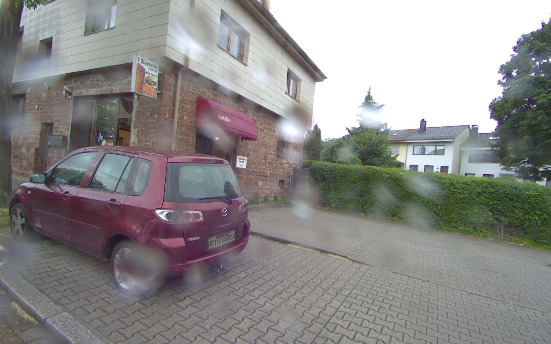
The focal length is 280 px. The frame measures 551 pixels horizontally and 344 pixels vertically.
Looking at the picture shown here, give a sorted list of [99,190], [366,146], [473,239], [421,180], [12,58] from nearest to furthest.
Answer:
1. [99,190]
2. [12,58]
3. [473,239]
4. [421,180]
5. [366,146]

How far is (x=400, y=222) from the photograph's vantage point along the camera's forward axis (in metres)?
11.4

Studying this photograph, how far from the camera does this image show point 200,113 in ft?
27.5

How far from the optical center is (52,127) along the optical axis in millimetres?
10674

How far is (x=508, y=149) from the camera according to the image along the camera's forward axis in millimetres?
24161

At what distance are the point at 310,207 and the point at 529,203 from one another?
25.8 ft

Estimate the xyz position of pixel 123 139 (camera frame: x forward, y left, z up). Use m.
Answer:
(11.72, 6.33, 1.61)

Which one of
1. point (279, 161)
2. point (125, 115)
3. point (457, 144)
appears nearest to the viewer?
point (125, 115)

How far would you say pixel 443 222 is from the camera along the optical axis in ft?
35.5

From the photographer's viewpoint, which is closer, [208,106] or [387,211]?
[208,106]

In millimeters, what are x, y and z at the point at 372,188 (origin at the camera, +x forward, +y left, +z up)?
(12103, -4074, -348)

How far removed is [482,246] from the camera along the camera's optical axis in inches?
323

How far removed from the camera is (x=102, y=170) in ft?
11.6

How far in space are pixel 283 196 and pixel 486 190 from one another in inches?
319

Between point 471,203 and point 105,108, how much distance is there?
44.7ft

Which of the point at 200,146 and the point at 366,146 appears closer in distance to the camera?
the point at 200,146

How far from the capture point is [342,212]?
12450mm

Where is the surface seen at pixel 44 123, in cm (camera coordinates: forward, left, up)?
(1059, 871, 202)

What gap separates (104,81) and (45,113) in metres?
3.76

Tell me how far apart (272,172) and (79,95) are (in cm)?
750

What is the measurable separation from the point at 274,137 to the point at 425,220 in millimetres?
6982

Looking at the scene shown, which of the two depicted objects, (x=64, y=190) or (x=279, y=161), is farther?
(x=279, y=161)

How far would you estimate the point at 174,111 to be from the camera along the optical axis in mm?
7723
